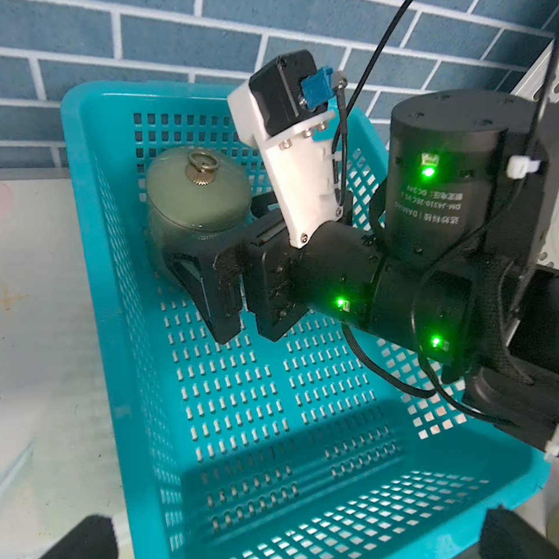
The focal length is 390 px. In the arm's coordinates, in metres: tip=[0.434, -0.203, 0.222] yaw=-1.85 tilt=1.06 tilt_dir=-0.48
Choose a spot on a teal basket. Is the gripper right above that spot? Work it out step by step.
Teal basket: pixel (307, 486)
Going straight down, the gripper lands at: (198, 542)
Error right in the image ≈ 0.081 m
Error up in the image ≈ 0.036 m
Image right, in the arm's axes = (cos(yaw), sin(yaw)) = (cos(-1.85), sin(-1.85)) = (-0.276, -0.961)
Image up, in the arm's axes = (-sin(yaw), cos(yaw)) = (0.961, -0.276)
Move = error right · image right + error up · image up = 0.081 · (-0.276, -0.961) + 0.036 · (0.961, -0.276) = (0.012, -0.088) m
Target = tip + move = (0.434, -0.203) + (0.012, -0.088) = (0.446, -0.291) m
Length of the move = √(0.012² + (-0.088)²) = 0.089 m
Lined up (within 0.02 m)? 0.089 ≥ 0.02, so no
